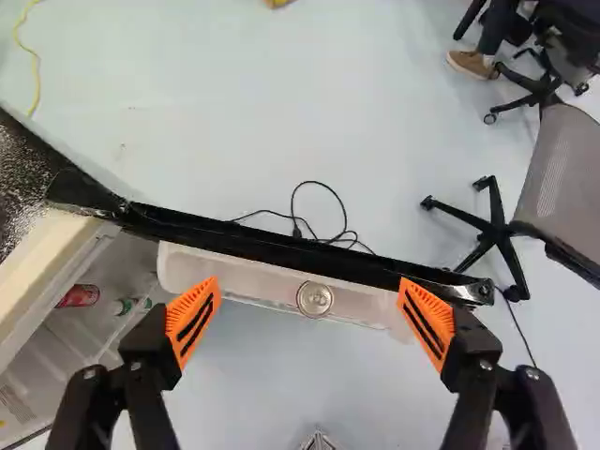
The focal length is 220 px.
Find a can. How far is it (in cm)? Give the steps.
Position in the image: (314, 298)
Opposite edges: (295, 295), (332, 304)
Size in pixels = sqrt((332 - 295)^2 + (304 - 295)^2) = 38 px
True size ≈ 5.4 cm
Depth = focal length * true size / size in pixels = 220 * 5.4 / 38 = 31.3 cm
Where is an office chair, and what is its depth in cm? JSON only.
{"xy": [497, 230], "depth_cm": 98.6}
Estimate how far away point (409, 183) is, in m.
1.214
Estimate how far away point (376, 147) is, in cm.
125.7
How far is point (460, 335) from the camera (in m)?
0.115
